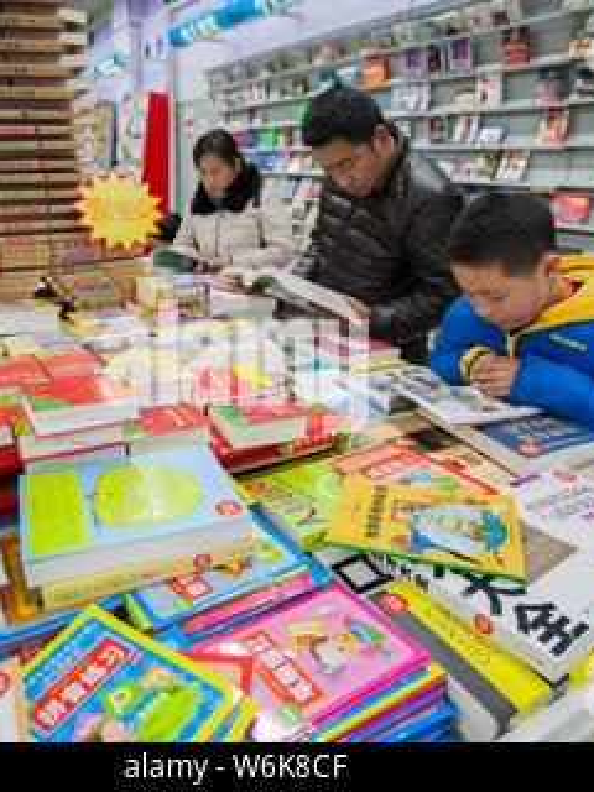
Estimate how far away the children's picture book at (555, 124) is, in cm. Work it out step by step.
Opposite edges: (553, 108), (553, 146)
Physical size ≈ 24.6 cm
Apparent size = 146 - 108 = 38 px
Focal length ≈ 590 px
Distance from the camera = focal length × physical size / apparent size = 590 × 24.6 / 38 = 381.9 cm
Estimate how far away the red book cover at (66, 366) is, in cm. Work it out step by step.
Opposite edges: (42, 367), (100, 359)
Physical size ≈ 14.5 cm
Apparent size = √((100 - 42)² + (367 - 359)²) = 59 px
Distance from the camera = focal length × physical size / apparent size = 590 × 14.5 / 59 = 145.0 cm
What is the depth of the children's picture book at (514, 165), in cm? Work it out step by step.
Opposite edges: (495, 179), (528, 150)
Physical size ≈ 31.0 cm
Apparent size = √((528 - 495)² + (179 - 150)²) = 44 px
Distance from the camera = focal length × physical size / apparent size = 590 × 31.0 / 44 = 415.7 cm
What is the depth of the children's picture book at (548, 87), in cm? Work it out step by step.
Opposite edges: (550, 68), (550, 106)
Physical size ≈ 23.8 cm
Apparent size = 106 - 68 = 38 px
Distance from the camera = focal length × physical size / apparent size = 590 × 23.8 / 38 = 369.5 cm
